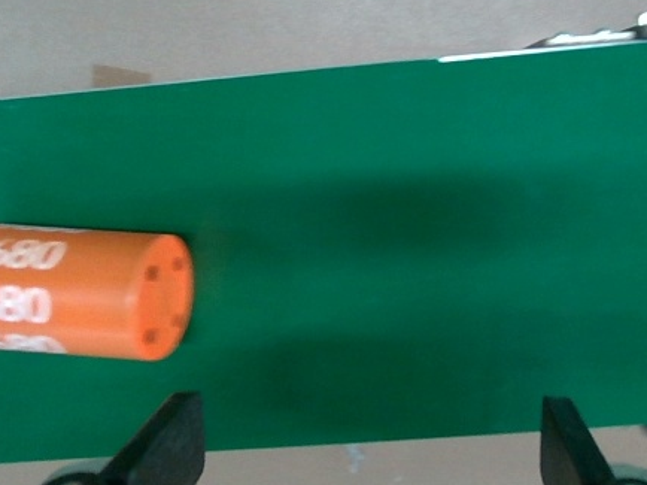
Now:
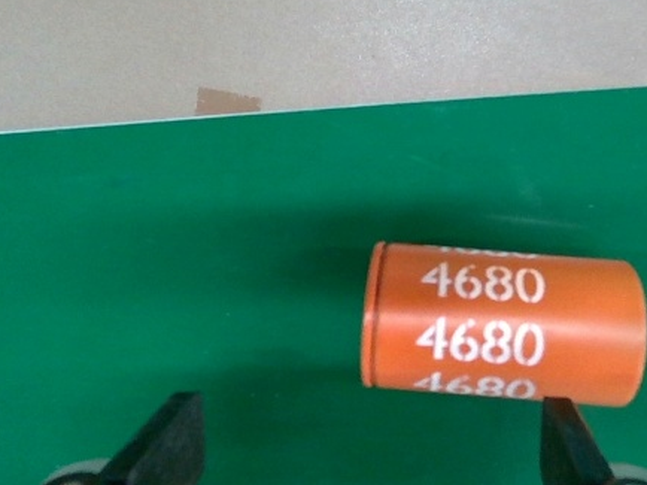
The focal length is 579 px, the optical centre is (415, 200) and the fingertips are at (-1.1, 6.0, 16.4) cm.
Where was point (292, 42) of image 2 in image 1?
[177, 19]
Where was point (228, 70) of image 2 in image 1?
[120, 47]
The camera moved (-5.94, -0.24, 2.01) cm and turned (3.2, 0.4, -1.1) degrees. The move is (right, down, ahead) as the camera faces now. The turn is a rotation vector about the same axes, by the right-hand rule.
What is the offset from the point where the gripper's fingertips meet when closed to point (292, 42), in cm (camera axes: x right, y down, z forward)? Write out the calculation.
Same point in image 1: (177, 19)
Lens distortion: small
Corrected for the turn = (177, 19) rotated by (-3.2, -0.4, 1.1) degrees = (179, 49)
Disparity in x = 179 - 292 = -113 px
Pixels from centre = 179 - 415 = -236 px
Depth = (focal length * move right - pixels from centre * move ahead) / disparity = (579 * (-5.94) - (-236) * 2.01) / (-113) = (-3439.26 - (-474.36)) / (-113) = -2964.9 / (-113) = 26.2 cm
Right of the camera = (x - centre x) * depth / focal length = (292 - 415) * 26.2 / 579 = -5.6 cm
Down from the camera = (y - centre y) * depth / focal length = (42 - 200) * 26.2 / 579 = -7.1 cm
Offset = (right, down, depth) - fingertips = (-5.6, -7.1, 26.2) - (-1.1, 6.0, 16.4) = (-4.5, -13.1, 9.8) cm
Between the fingers? no
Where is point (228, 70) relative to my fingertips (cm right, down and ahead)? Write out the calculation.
Same point in image 1: (120, 47)
Lens distortion: small
Corrected for the turn = (120, 47) rotated by (-3.2, -0.4, 1.1) degrees = (122, 75)
Disparity in x = 122 - 228 = -106 px
Pixels from centre = 122 - 415 = -293 px
Depth = (focal length * move right - pixels from centre * move ahead) / disparity = (579 * (-5.94) - (-293) * 2.01) / (-106) = (-3439.26 - (-588.93)) / (-106) = -2850.33 / (-106) = 26.9 cm
Right of the camera = (x - centre x) * depth / focal length = (228 - 415) * 26.9 / 579 = -8.7 cm
Down from the camera = (y - centre y) * depth / focal length = (70 - 200) * 26.9 / 579 = -6.0 cm
Offset = (right, down, depth) - fingertips = (-8.7, -6.0, 26.9) - (-1.1, 6.0, 16.4) = (-7.6, -12.0, 10.5) cm
Between the fingers? no
